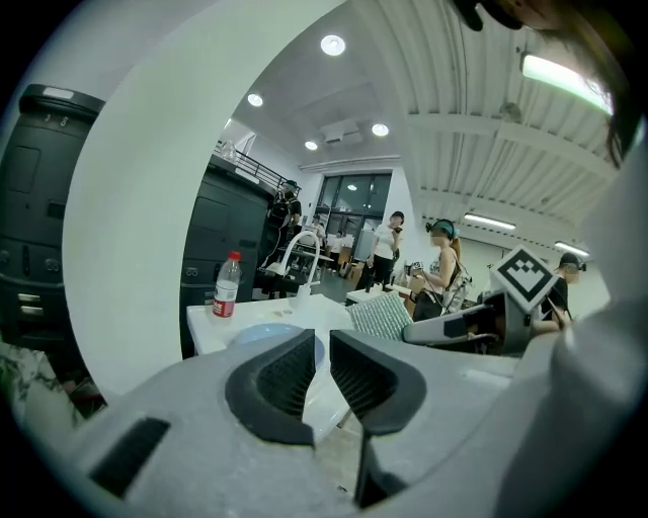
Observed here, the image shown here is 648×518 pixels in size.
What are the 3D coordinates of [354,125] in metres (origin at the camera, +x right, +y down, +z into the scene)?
(0.967, -4.063, 3.867)

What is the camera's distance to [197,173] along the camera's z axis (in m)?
0.184

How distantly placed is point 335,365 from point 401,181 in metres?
5.731

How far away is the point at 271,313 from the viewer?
0.569 meters

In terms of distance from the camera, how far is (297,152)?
230.98 inches

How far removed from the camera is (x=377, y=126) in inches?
140.82

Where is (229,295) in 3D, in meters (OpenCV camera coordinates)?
(-0.262, 0.110, 0.379)

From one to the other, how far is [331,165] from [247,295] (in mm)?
6668

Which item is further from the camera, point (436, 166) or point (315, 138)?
point (315, 138)

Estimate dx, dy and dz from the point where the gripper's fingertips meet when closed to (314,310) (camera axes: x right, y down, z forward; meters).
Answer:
(-0.054, 0.214, 0.622)

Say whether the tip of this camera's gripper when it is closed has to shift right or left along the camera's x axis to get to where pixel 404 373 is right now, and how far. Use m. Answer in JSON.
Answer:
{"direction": "right", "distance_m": 0.026}

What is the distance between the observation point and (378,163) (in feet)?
16.388

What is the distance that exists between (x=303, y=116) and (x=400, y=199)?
13.655 ft

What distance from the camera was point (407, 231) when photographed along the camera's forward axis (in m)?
4.361

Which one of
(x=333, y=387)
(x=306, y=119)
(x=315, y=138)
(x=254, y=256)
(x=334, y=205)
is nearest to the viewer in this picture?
(x=333, y=387)

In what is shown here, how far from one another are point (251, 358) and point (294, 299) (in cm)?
64.4

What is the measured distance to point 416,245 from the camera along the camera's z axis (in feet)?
13.807

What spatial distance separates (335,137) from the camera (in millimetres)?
4409

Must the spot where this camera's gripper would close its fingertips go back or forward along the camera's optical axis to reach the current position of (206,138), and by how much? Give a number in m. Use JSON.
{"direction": "forward", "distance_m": 0.062}

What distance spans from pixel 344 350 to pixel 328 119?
577.5cm

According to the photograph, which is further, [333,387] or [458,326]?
[333,387]

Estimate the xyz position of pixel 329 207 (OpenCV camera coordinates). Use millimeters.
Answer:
(247, -2073, 6372)

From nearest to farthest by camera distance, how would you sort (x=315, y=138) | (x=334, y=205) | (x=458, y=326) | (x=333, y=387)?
(x=458, y=326)
(x=333, y=387)
(x=315, y=138)
(x=334, y=205)

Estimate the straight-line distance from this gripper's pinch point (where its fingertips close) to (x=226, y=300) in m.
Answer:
0.391

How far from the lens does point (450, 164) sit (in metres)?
1.817

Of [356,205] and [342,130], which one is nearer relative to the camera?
[342,130]

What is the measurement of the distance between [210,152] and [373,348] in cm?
32.5
